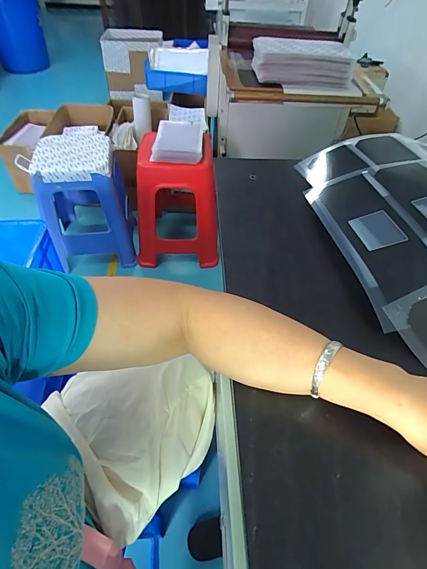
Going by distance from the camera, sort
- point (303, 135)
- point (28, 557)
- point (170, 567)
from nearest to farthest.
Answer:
point (28, 557)
point (170, 567)
point (303, 135)

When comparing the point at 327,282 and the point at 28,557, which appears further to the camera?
the point at 327,282

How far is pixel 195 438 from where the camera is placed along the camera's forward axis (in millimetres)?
495

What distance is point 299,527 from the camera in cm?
27.1

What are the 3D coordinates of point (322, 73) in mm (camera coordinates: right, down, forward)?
(357, -690, 1103)

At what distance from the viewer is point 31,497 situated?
0.28m

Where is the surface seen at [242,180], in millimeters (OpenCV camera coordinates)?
(53, -189, 611)

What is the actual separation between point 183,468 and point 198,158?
980 mm

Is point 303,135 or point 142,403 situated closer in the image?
point 142,403

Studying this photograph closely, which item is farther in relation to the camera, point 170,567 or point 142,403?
point 170,567

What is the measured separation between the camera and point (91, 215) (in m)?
1.67

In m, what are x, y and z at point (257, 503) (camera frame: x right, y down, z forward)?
(0.036, 0.183, 0.282)

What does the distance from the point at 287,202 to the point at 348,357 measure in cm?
29.8

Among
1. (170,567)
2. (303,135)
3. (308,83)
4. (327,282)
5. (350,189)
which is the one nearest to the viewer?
(327,282)

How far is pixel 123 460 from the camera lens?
17.95 inches

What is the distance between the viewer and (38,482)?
0.946ft

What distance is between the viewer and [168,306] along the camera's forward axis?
1.117 feet

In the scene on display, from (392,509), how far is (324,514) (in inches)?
2.49

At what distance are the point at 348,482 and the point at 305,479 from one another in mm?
40

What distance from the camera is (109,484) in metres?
0.44

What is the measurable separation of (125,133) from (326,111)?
3.170ft

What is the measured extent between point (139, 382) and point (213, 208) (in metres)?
0.87

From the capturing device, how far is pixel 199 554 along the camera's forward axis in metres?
0.87
